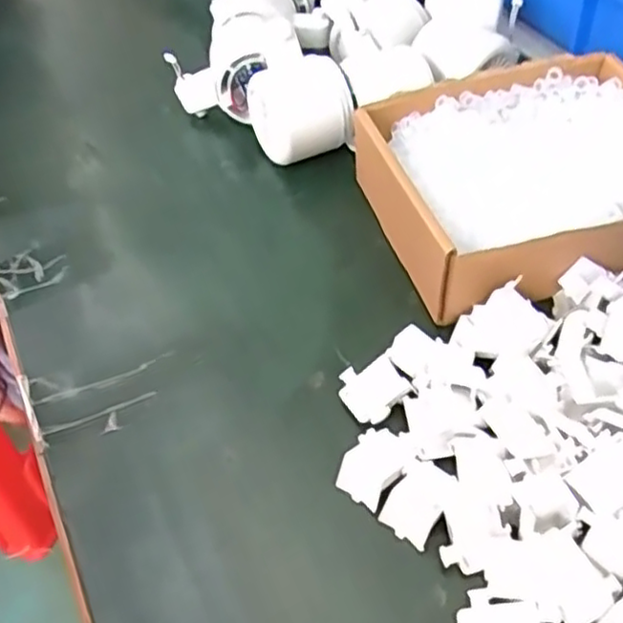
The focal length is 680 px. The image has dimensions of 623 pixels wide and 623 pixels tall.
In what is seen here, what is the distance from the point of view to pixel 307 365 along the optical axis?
1.101 feet

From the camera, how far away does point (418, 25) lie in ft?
1.494

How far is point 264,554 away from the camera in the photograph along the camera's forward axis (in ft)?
0.922

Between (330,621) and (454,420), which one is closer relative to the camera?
(330,621)

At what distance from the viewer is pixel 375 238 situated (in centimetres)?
40.1

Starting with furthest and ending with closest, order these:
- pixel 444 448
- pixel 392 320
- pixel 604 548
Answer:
pixel 392 320 → pixel 444 448 → pixel 604 548

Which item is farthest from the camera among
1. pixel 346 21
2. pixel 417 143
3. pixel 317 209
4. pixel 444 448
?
pixel 346 21

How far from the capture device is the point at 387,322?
13.74 inches

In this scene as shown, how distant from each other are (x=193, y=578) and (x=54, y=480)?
7.7cm

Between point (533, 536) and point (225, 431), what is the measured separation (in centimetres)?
14.2

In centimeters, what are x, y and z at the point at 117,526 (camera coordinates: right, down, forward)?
(-8.2, 9.0, 28.5)

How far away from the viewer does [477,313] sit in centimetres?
34.3

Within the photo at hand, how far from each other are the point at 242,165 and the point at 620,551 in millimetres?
322

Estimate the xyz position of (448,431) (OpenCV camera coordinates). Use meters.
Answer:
(0.060, 0.052, 0.297)

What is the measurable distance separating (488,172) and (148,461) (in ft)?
0.785

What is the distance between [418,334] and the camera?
33.2cm

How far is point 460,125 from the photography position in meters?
0.401

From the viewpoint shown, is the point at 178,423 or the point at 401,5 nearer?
the point at 178,423

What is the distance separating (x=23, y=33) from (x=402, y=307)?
0.448 metres

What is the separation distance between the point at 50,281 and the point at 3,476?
2.260 feet

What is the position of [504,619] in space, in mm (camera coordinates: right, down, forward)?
(70, 112, 246)

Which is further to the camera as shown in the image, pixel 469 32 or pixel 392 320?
pixel 469 32

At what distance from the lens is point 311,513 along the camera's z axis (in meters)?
0.292
